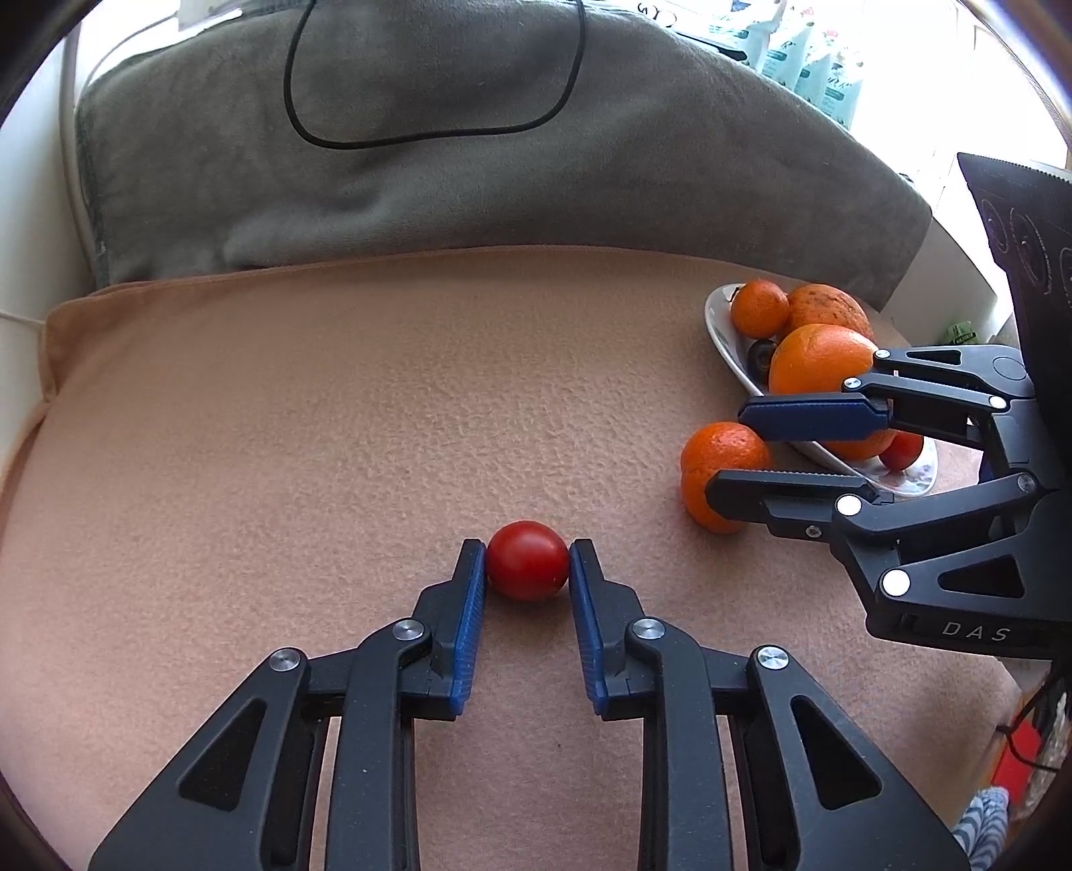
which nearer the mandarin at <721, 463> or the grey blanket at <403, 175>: The mandarin
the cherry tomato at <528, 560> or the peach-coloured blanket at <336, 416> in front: The cherry tomato
